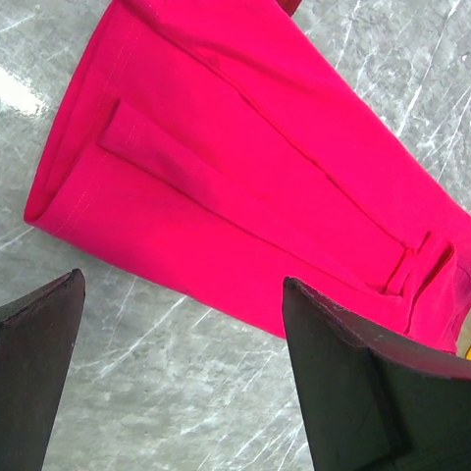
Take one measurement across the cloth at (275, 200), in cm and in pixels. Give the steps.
Physical size ≈ 23.4 cm
Opposite edges: (227, 313), (332, 70)
Apparent size = sqrt((332 - 227)^2 + (313 - 70)^2) = 265 px
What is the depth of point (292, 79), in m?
0.316
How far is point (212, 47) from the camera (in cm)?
27.9
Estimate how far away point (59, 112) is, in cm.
24.9
